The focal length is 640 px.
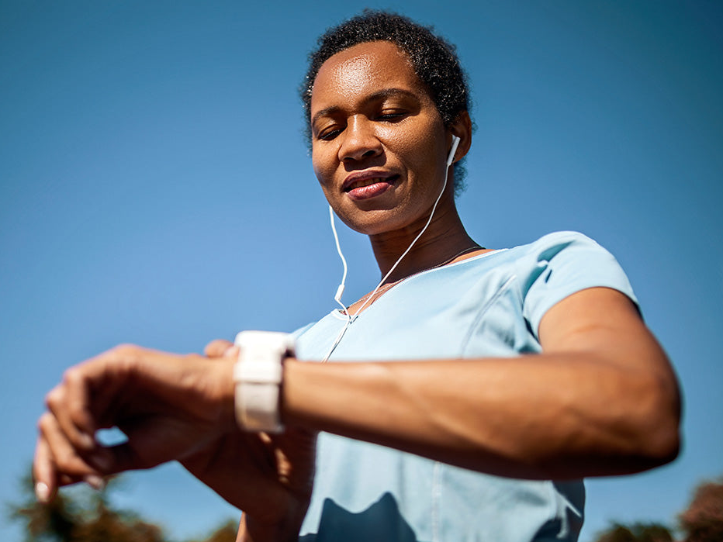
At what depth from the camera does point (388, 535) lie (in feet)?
5.45

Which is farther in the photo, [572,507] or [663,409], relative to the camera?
[572,507]

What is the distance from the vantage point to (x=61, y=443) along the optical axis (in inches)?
46.5

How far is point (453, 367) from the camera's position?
1.10 meters

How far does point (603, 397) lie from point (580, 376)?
0.16 feet

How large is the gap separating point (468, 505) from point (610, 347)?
67 cm

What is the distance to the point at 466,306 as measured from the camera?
6.14 ft

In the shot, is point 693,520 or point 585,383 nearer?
point 585,383

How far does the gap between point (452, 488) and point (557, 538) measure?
0.30m

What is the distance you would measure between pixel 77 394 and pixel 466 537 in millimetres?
1014

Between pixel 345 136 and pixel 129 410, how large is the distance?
154 centimetres

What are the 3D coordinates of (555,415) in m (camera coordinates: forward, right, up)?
(1.05, 0.32, -0.24)

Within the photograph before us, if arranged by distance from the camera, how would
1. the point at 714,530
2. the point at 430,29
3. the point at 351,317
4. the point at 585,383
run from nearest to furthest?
the point at 585,383 → the point at 351,317 → the point at 430,29 → the point at 714,530

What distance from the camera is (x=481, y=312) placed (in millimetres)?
1832

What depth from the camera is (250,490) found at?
1.60 metres

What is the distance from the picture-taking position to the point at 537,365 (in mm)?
1094

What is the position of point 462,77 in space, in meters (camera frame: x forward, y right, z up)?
(3.07, 0.48, 0.93)

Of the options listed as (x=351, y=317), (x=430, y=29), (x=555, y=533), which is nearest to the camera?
(x=555, y=533)

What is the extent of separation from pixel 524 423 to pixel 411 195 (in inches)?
60.3

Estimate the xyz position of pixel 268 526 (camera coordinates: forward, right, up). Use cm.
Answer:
(175, -26, -70)

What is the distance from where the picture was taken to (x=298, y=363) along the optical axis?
3.83 ft

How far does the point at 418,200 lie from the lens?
2496 mm

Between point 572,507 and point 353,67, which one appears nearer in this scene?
point 572,507
